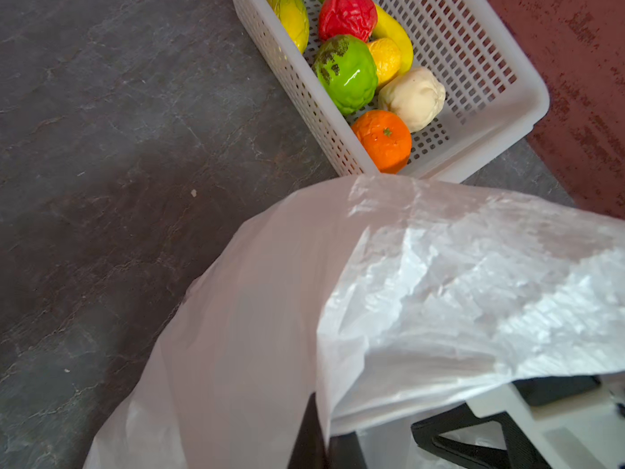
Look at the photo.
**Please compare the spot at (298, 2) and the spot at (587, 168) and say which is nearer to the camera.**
Depth-wise, of the spot at (298, 2) and the spot at (587, 168), the nearer is the spot at (298, 2).

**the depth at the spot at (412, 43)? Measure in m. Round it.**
From the lens, the spot at (412, 43) is about 0.42 meters away.

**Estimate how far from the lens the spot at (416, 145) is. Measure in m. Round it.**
The distance from the camera to the spot at (416, 145) is 0.39 meters.

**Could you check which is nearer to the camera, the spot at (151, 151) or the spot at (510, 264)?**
Of the spot at (151, 151) and the spot at (510, 264), the lower depth value goes to the spot at (510, 264).

